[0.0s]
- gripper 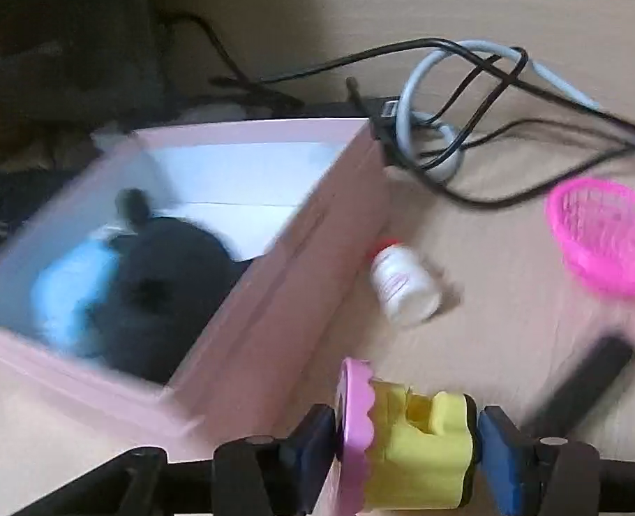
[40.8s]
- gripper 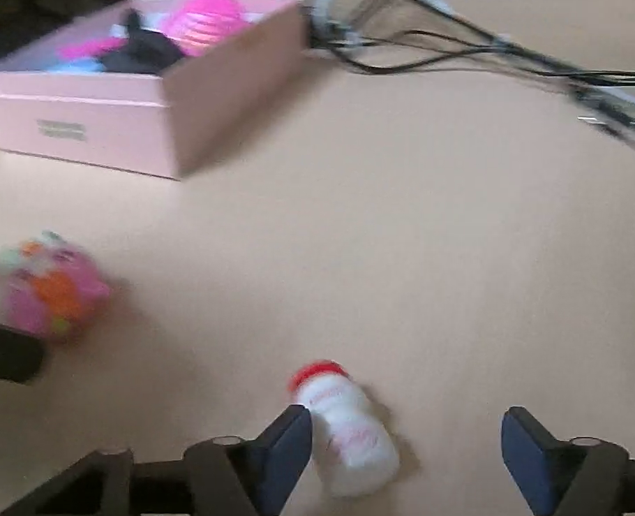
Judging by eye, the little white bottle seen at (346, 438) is 13.1 cm from the camera.
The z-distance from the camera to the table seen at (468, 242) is 26.1 cm.
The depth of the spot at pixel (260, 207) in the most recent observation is 28.8 cm.
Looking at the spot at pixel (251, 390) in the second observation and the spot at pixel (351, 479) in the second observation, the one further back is the spot at pixel (251, 390) in the second observation.
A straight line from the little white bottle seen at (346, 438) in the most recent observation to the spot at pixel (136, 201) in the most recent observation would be 21.9 cm long.
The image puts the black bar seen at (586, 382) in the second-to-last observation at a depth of 18.1 cm.
